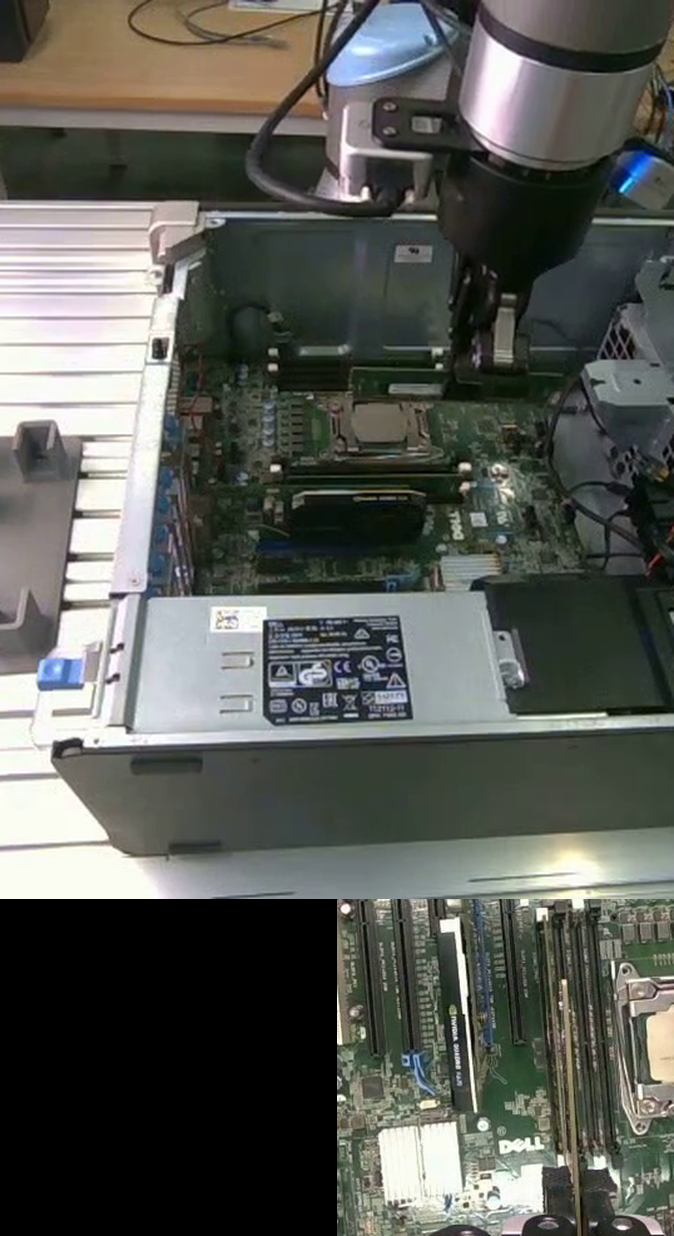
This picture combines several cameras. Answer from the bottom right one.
(1) Please work out how wide the silver heatsink at column 422, row 1164 is. (Unit: cm) Number only.
Solution: 4.4
(2) The silver heatsink at column 422, row 1164 is how far from the camera in cm? Number only.
Solution: 27.9
